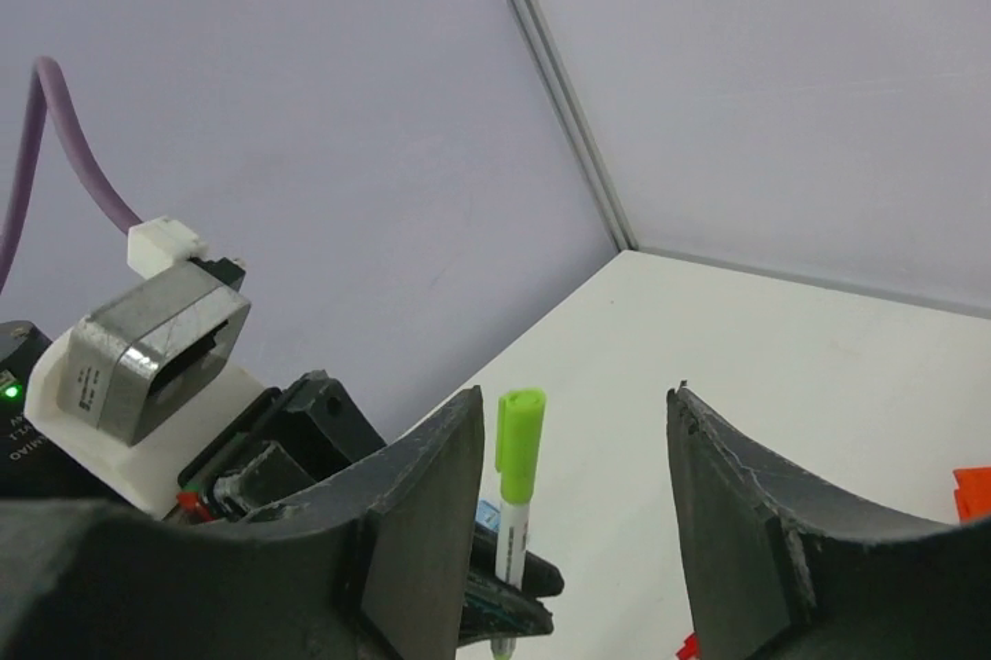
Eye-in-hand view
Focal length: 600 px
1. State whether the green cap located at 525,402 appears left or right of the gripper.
left
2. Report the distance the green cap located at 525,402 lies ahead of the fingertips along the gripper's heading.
roughly 13 mm
